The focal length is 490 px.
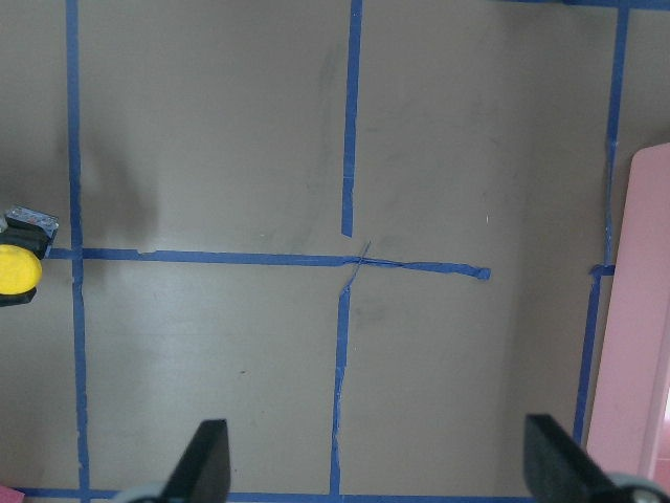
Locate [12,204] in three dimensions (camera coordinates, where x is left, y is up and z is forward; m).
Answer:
(0.290, 0.043, 0.433)

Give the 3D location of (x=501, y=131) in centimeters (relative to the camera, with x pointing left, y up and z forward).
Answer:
(-14.8, 10.9, 43.5)

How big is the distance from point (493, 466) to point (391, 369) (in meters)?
0.145

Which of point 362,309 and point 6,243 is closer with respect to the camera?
point 6,243

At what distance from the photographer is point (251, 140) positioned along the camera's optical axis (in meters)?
0.430

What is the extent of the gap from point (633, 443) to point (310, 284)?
304mm

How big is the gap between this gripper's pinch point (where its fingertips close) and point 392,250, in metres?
0.296

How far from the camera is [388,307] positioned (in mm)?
455

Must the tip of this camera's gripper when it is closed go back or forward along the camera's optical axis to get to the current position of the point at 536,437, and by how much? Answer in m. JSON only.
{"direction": "back", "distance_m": 0.024}

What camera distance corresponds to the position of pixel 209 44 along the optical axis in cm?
41.8

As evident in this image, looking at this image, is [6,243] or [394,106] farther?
[394,106]

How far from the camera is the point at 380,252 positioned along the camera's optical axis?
44.7 centimetres

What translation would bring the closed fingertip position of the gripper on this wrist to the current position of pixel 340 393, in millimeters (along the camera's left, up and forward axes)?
(8, -76, 304)

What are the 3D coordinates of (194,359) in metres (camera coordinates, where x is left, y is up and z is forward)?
(0.133, -0.100, 0.456)

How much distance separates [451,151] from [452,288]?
12.6cm

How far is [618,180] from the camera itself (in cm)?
44.4

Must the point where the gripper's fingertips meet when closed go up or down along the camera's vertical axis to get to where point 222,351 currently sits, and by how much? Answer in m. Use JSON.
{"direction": "down", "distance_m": 0.034}

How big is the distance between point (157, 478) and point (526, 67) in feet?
1.688

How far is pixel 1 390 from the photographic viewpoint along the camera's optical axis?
45.7cm

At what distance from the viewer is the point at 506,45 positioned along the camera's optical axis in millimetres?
425

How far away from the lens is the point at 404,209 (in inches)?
17.42

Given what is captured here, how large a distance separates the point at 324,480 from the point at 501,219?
30.3 centimetres

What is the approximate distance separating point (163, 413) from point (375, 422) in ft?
0.664

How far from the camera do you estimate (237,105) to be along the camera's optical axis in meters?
0.426

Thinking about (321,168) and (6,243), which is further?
(321,168)
